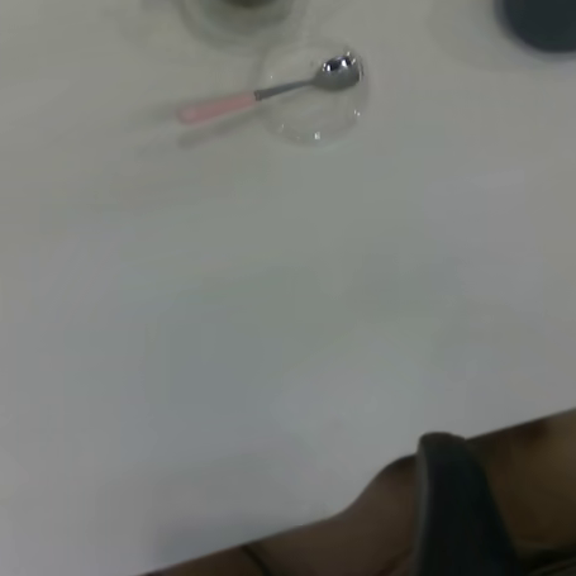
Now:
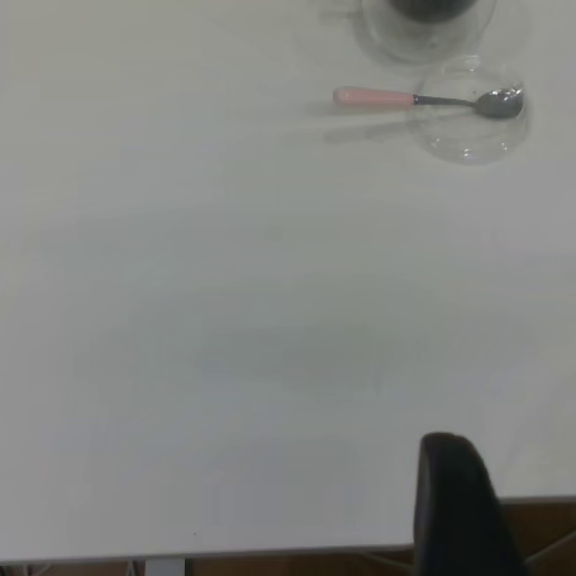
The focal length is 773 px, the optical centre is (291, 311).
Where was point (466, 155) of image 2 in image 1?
[316, 137]
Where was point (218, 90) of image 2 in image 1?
[59, 113]
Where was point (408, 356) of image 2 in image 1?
[302, 353]
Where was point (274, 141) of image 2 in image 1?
[130, 159]
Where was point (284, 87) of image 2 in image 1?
[125, 96]
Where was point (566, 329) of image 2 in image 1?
[434, 295]
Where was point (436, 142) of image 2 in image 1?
[286, 128]
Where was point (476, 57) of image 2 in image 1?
[307, 22]
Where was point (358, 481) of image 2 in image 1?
[283, 478]
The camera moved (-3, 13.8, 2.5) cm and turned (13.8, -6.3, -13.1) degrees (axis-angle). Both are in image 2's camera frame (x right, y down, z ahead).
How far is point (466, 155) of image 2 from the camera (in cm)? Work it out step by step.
Match in image 1: (316, 137)
Lens distortion: small
Without the rotation = (316, 137) rotated by (-13.8, 6.3, 13.1) degrees = (417, 343)
Disparity in y = 343 - 155 = 188 px
Pixels from centre = 343 - 311 = 32 px
Depth = (focal length * move down - pixels from centre * move ahead) / disparity = (773 * 13.8 - 32 * 2.5) / 188 = (10667.4 - 80) / 188 = 10587.4 / 188 = 56.3 cm
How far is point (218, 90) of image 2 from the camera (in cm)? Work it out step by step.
Match in image 1: (59, 113)
Lens distortion: small
Without the rotation = (59, 113) rotated by (-13.8, 6.3, 13.1) degrees = (182, 270)
Disparity in y = 270 - 90 = 180 px
Pixels from centre = 270 - 311 = -41 px
Depth = (focal length * move down - pixels from centre * move ahead) / disparity = (773 * 13.8 - (-41) * 2.5) / 180 = (10667.4 - (-102.5)) / 180 = 10769.9 / 180 = 59.8 cm
